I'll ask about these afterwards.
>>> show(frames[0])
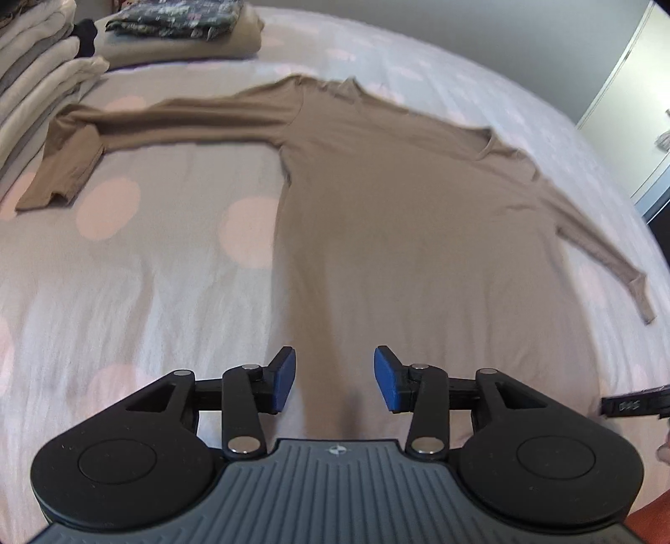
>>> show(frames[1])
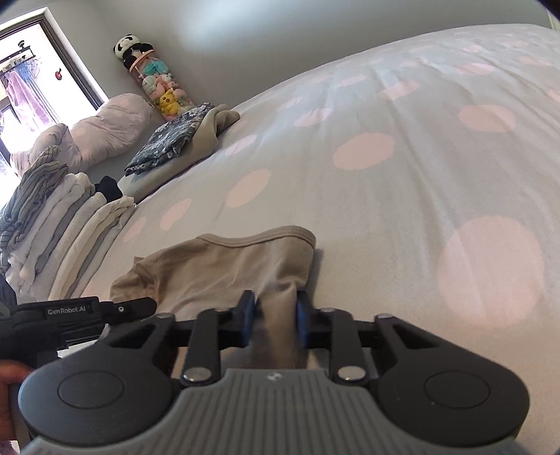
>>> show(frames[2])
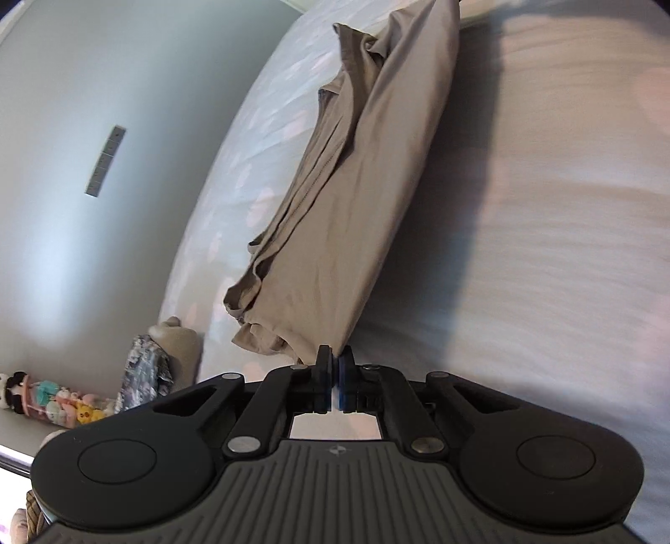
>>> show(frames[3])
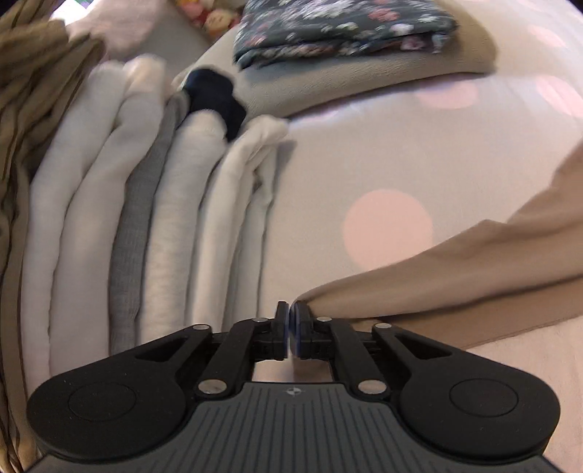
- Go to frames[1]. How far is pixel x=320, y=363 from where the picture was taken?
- 11.6cm
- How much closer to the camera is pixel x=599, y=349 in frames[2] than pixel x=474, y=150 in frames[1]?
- 6.4cm
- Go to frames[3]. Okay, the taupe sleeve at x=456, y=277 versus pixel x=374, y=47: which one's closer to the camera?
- the taupe sleeve at x=456, y=277
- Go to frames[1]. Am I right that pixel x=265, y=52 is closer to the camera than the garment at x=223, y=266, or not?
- no
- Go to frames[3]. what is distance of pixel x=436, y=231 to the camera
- 18.2cm
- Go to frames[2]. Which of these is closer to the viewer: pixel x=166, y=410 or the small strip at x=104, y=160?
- pixel x=166, y=410
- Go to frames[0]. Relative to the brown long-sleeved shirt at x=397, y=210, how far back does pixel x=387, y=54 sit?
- 30.5cm
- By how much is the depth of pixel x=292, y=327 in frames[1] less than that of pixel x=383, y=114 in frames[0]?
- 27.9cm
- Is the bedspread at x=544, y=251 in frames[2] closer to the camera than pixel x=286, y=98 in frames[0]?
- yes
